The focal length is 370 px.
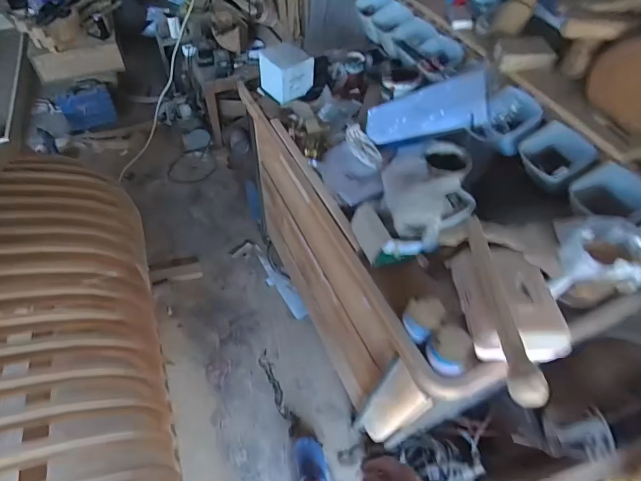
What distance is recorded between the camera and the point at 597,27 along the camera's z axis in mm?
629

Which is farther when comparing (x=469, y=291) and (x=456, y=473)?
(x=456, y=473)

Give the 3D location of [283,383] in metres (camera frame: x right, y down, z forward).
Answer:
(-0.149, 0.562, 1.460)

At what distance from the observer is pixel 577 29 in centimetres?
65.4

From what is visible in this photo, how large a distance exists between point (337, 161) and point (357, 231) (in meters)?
0.26

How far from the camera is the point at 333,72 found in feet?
3.96

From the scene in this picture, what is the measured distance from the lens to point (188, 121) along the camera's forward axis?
216.6cm

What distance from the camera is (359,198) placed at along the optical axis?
967 millimetres

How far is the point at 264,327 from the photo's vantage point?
1.58 metres

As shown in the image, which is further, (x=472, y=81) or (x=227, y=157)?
(x=227, y=157)

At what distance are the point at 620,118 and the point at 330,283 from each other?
2.298ft

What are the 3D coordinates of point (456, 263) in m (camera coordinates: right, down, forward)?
(0.275, 0.048, 0.803)

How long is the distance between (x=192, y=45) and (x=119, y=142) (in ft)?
2.30

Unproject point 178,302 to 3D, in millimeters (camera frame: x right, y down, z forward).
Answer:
(-638, 281, 1620)

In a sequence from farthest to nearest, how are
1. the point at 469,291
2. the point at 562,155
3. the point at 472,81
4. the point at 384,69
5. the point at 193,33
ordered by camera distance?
the point at 193,33, the point at 384,69, the point at 472,81, the point at 562,155, the point at 469,291

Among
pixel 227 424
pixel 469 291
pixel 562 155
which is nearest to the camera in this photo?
pixel 469 291

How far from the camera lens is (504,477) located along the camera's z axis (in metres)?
1.28

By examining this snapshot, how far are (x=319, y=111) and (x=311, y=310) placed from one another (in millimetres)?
715

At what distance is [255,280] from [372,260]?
999 millimetres

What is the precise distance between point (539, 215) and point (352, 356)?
0.61 metres

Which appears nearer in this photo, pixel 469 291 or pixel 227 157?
pixel 469 291

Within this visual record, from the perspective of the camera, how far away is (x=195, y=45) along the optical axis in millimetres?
1941

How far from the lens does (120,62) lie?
2062mm
